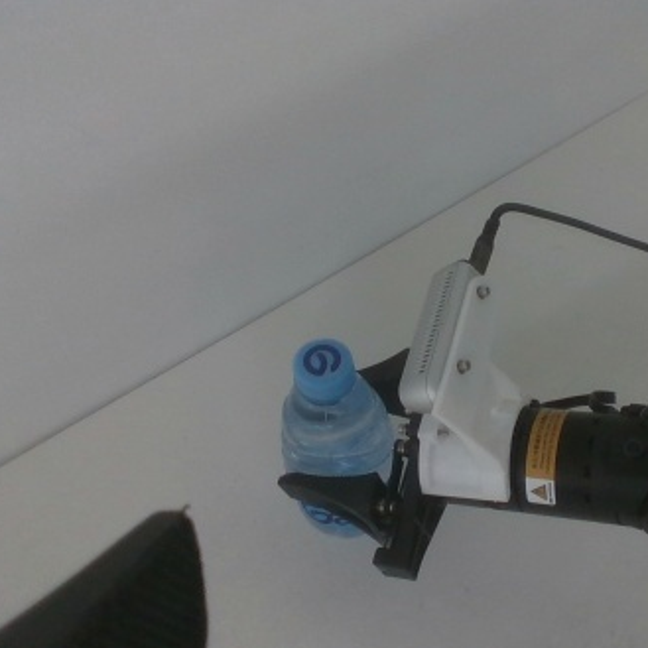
**Question:** How should I move, left or right, to get my gripper in line with the bottle?
**Answer:** Left.

**Question:** how far till the fingertips are even with the bottle
**Answer:** Approx. 33.6 cm.

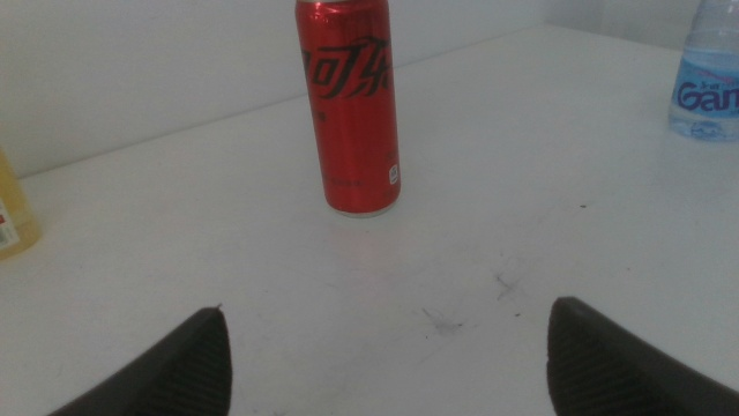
**Question:** How should I move, left or right, to get my gripper in line with the yellow-liquid bottle?
**Answer:** Left.

**Question:** how far till the fingertips are even with the red can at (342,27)
**Answer:** Approx. 20.1 cm.

